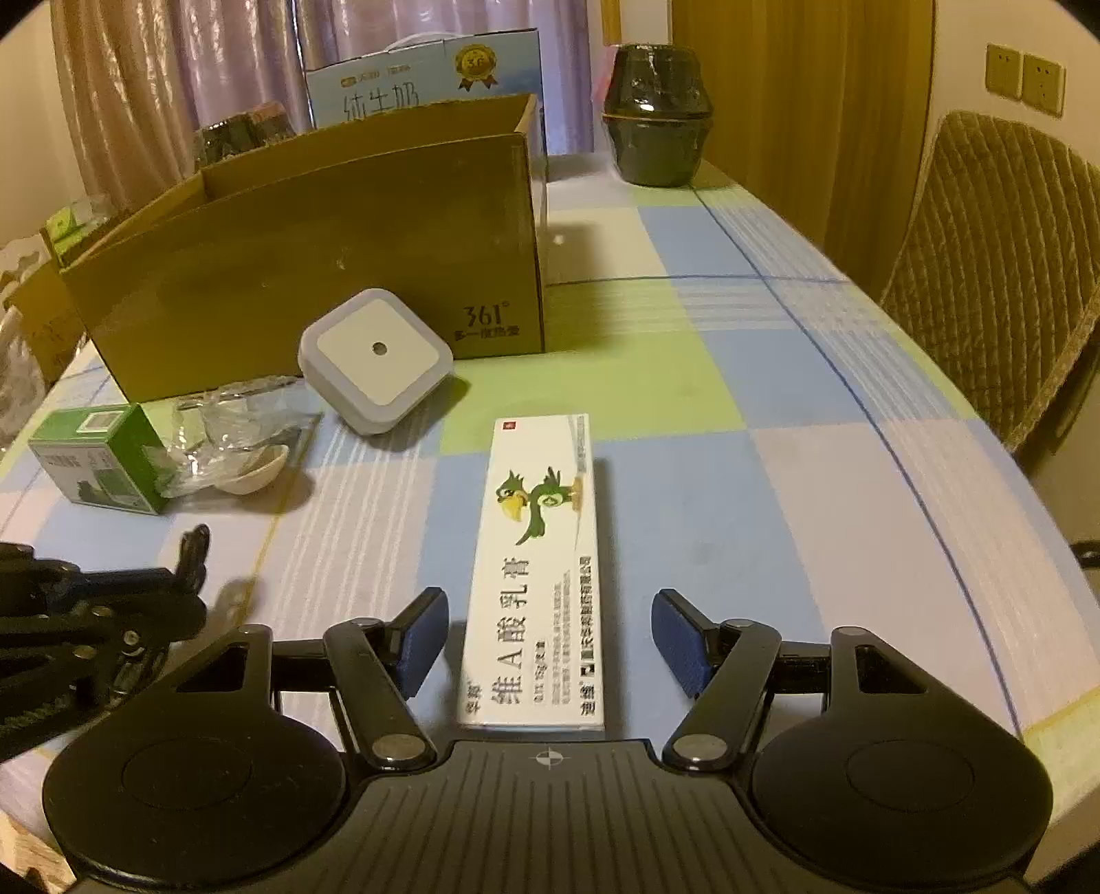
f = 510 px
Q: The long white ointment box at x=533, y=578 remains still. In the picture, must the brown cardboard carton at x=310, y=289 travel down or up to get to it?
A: down
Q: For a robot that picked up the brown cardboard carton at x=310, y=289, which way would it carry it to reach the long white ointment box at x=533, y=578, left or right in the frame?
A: right
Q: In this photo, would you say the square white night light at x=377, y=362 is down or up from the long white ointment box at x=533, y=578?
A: up
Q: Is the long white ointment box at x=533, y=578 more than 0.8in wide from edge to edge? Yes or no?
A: Yes
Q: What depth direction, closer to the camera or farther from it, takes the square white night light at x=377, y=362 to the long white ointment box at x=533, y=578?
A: closer
